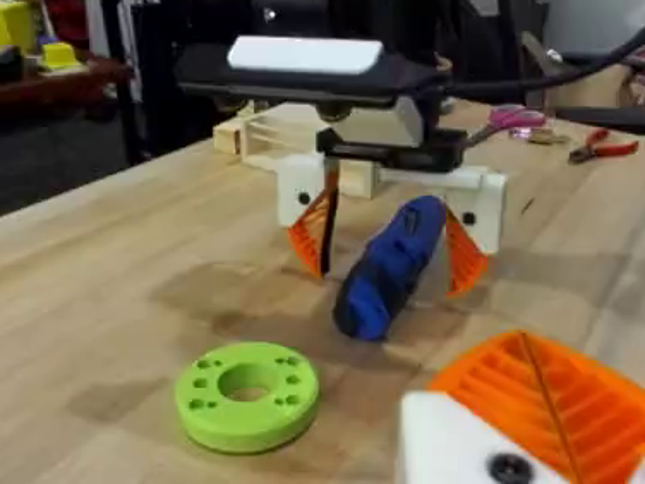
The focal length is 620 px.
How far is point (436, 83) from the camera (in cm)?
34.1
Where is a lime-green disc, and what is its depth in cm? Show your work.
Pixel: (249, 387)
Edges: (175, 397), (316, 397)
Apparent size = 316 - 175 = 141 px
Real size: about 8.5 cm
Distance = focal length * real size / apparent size = 620 * 8.5 / 141 = 37.4 cm
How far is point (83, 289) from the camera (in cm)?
51.1
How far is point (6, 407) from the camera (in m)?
0.394
